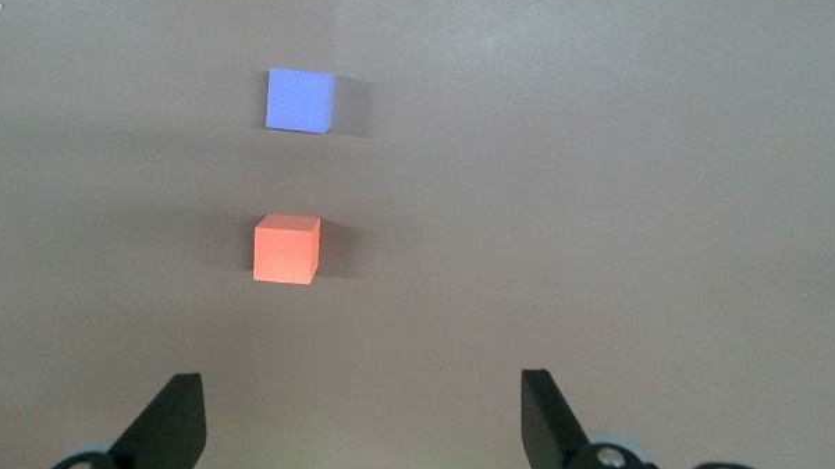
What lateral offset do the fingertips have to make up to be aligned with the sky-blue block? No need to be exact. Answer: Looks like 8 centimeters left.
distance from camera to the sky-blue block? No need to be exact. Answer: 54 centimeters.
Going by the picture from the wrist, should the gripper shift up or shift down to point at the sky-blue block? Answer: Move the hand up.
